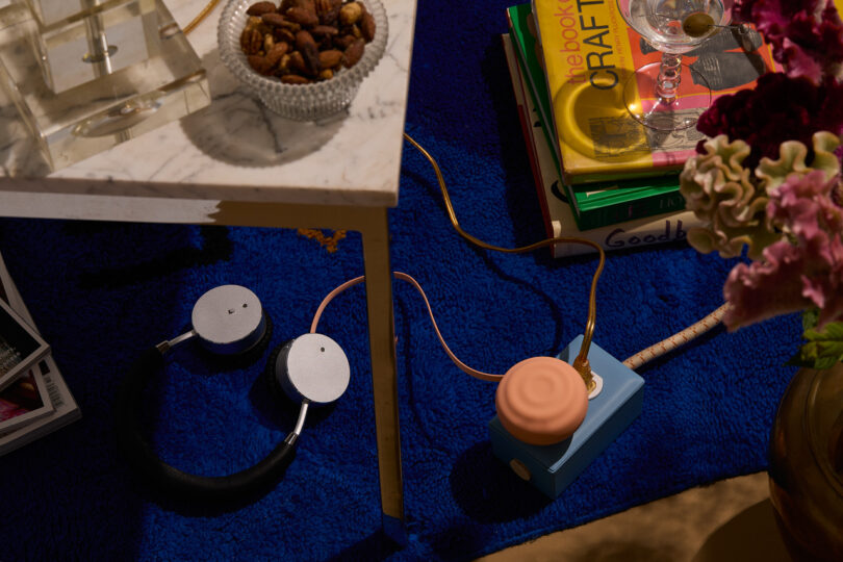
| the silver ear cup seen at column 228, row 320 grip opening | 0.060 metres |
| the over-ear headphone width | 0.176 metres |
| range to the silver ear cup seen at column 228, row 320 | 1.082 metres |
